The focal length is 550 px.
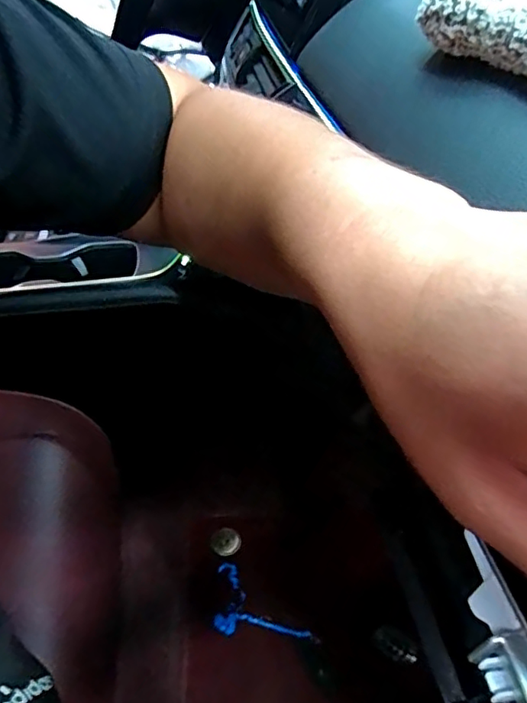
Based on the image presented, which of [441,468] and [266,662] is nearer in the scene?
[441,468]

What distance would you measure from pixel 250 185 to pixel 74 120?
100mm

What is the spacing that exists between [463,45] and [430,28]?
25 mm

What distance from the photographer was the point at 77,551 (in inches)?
22.99

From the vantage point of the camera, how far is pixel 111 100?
0.275m

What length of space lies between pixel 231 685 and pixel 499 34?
0.680 metres

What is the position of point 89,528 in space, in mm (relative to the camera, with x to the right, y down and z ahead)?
(-179, 183, 602)

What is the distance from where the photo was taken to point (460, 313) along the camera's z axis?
116mm

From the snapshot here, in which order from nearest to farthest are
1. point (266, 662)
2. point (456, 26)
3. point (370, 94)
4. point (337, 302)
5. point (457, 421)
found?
point (457, 421) < point (337, 302) < point (456, 26) < point (370, 94) < point (266, 662)

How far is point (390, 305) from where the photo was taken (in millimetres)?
137

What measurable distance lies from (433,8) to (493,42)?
0.047 metres

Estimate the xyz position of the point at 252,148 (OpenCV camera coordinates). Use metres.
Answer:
(-0.004, -0.088, 0.239)

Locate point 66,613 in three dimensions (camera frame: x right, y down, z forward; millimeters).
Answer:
(-185, 247, 552)

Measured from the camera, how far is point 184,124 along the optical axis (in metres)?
0.294

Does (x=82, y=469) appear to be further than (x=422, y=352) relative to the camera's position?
Yes

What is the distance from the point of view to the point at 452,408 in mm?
118

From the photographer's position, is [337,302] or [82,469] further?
[82,469]

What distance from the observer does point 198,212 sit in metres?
0.274

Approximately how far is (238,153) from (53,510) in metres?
0.470

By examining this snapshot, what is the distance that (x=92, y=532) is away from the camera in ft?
1.973

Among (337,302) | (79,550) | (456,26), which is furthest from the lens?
(79,550)

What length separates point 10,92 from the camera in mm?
245
